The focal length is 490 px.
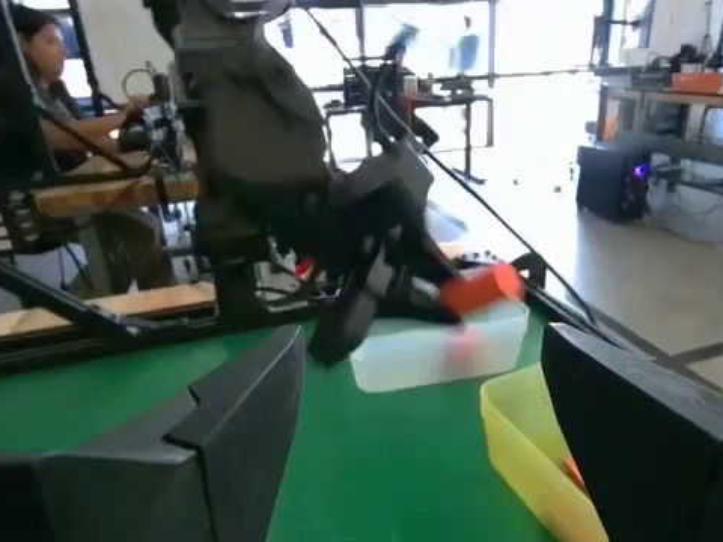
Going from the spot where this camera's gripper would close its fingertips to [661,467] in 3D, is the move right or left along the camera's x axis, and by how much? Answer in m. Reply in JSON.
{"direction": "right", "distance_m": 0.025}

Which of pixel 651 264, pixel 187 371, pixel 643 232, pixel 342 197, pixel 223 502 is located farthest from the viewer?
pixel 643 232

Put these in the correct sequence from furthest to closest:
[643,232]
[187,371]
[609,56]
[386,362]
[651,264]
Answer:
[609,56] → [643,232] → [651,264] → [187,371] → [386,362]

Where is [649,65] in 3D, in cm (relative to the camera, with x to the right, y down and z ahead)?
(204.6, -145.7, 332.1)

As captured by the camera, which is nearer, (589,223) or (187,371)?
(187,371)

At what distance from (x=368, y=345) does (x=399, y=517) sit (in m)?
0.155

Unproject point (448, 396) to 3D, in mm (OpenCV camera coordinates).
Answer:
(85, 122, 473)

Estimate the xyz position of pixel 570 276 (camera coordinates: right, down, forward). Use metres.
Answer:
(1.153, 0.029, 2.637)

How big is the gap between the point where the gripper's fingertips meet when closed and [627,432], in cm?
4.3

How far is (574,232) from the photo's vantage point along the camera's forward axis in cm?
324.0

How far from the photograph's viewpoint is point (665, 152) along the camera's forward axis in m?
3.174

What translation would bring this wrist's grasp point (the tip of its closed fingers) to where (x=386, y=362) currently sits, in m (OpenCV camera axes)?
(0.008, 0.070, 0.363)

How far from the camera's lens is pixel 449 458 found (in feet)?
1.312

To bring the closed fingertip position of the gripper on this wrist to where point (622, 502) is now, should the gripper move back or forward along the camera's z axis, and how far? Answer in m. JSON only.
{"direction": "back", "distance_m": 0.033}

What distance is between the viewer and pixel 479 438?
1.371ft

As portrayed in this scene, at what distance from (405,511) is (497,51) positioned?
15.215 ft

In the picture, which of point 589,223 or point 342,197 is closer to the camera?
point 342,197

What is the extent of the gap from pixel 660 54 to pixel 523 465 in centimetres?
404.9

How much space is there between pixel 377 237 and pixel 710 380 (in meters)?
1.932

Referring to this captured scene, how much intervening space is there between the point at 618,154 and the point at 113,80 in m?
3.057

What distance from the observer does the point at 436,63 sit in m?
4.346

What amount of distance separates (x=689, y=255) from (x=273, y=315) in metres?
2.947

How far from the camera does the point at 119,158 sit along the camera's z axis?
1647mm

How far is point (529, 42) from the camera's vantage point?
4153 millimetres

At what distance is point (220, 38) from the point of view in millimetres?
340

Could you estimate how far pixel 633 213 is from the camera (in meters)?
3.366
